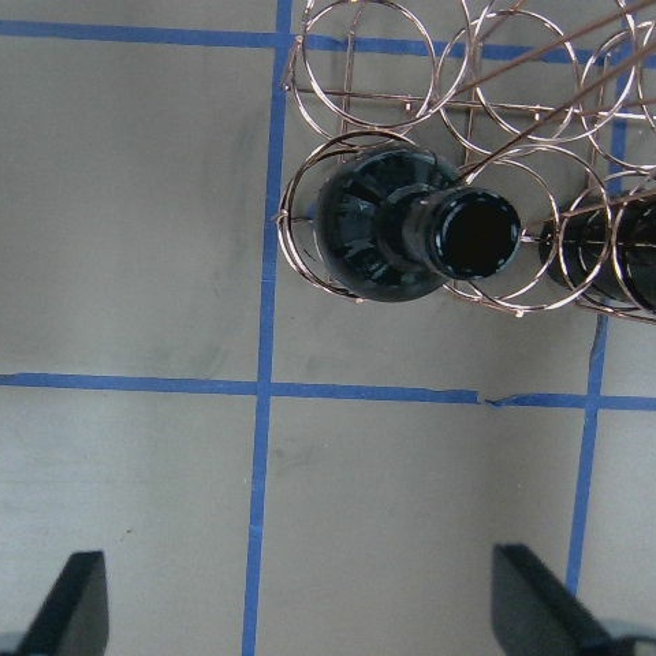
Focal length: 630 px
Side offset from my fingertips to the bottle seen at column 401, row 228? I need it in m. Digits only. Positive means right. +0.043
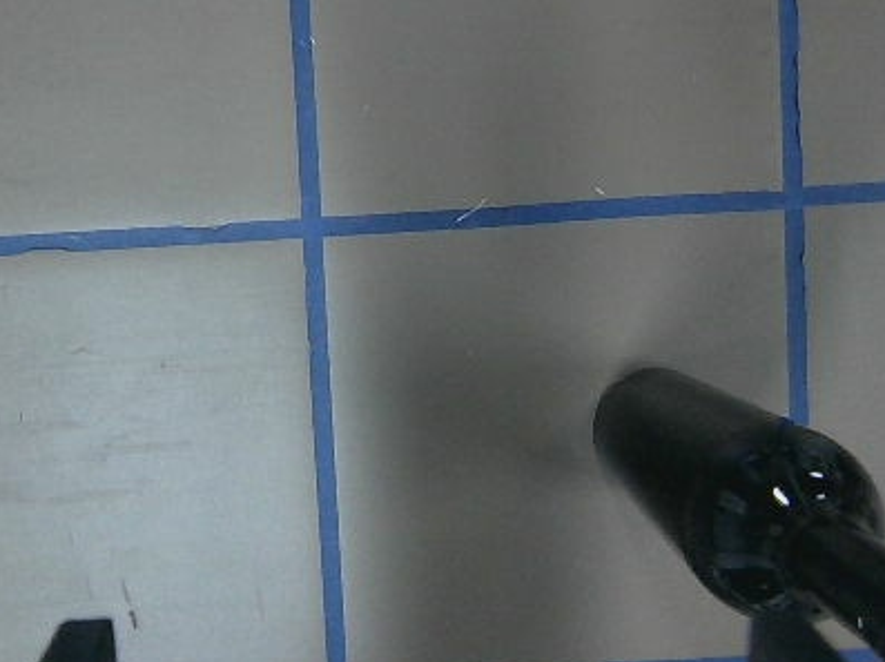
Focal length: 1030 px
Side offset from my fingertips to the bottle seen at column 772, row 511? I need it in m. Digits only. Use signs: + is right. +0.132
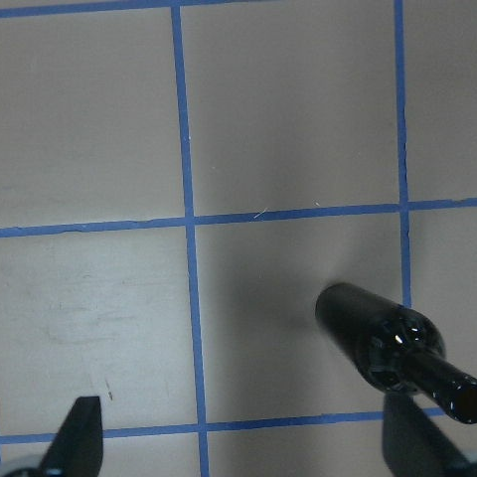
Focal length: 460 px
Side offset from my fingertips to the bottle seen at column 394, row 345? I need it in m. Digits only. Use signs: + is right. +0.133
